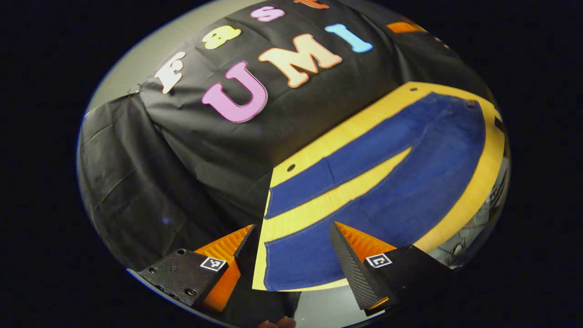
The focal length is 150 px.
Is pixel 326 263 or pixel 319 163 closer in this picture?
pixel 326 263

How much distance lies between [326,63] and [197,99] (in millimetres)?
657

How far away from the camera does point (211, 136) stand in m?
0.639

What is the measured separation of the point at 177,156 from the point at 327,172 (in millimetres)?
835

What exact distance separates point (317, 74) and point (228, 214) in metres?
1.041

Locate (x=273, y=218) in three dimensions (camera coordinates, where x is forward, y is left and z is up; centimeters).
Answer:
(51.4, 6.9, -22.2)

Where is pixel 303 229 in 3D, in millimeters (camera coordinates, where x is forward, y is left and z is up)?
(369, -33, -200)

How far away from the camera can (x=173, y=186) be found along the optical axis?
2.157ft

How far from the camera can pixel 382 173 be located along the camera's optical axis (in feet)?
1.106

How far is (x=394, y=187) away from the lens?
0.273 meters

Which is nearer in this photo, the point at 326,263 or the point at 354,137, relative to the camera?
the point at 326,263

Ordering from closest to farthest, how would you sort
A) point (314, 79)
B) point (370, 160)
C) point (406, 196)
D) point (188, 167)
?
point (406, 196) < point (370, 160) < point (314, 79) < point (188, 167)

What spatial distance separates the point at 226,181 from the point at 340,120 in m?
0.728

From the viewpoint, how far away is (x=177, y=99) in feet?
1.751

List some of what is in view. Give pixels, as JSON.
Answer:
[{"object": "yellow wooden table", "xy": [473, 191]}, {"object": "waist", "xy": [473, 118]}]

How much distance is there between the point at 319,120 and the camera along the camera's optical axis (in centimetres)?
64.6

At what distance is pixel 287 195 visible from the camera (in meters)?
0.578

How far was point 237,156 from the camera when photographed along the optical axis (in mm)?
709
